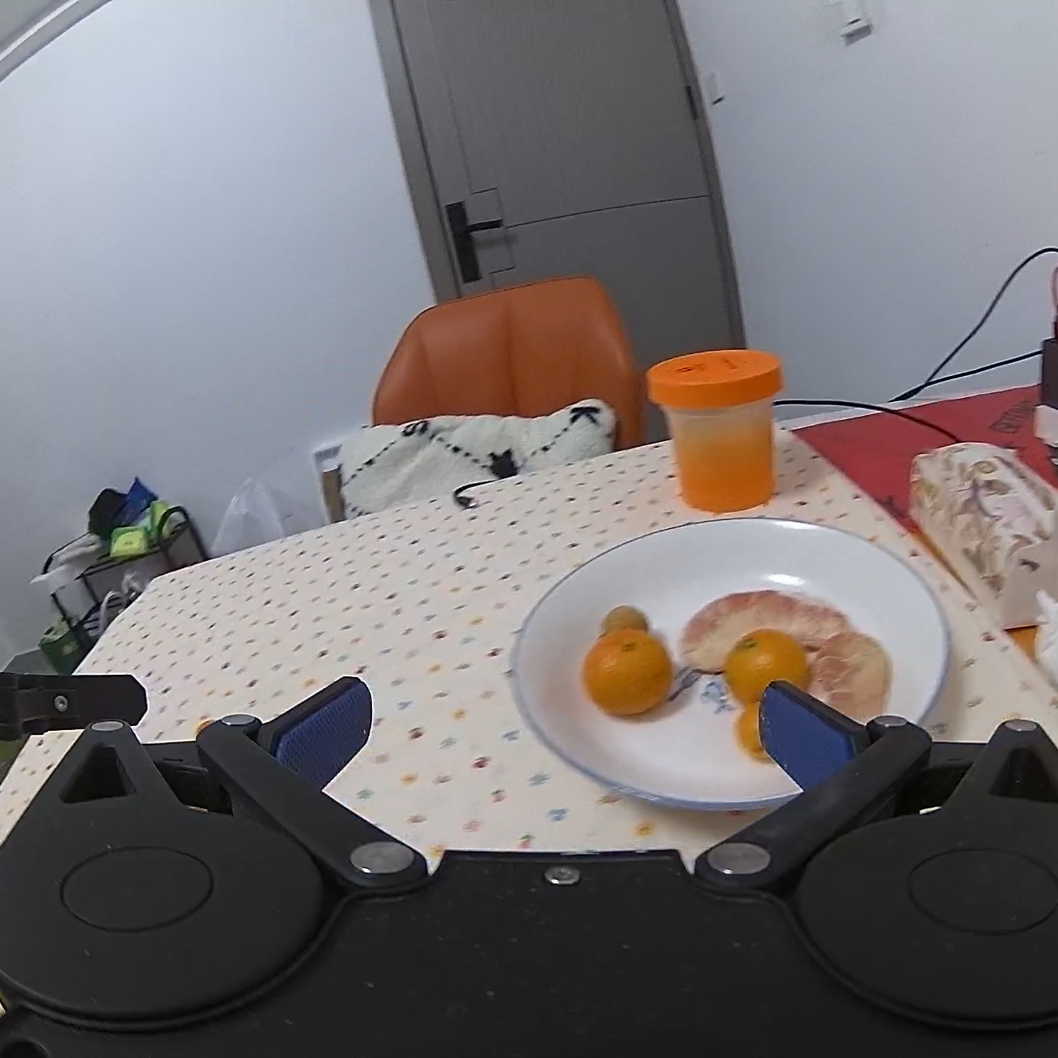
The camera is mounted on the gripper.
1. In the camera's frame, what displacement brings the orange @ column 627, row 666 to where the white plate @ column 677, row 754 is? Give left/right, up/down and forward/back. Use centimetres. Positive means right and down and forward.
[+2, +4, -1]
2. Does the orange @ column 627, row 666 measure under 6 cm across? (yes/no)
yes
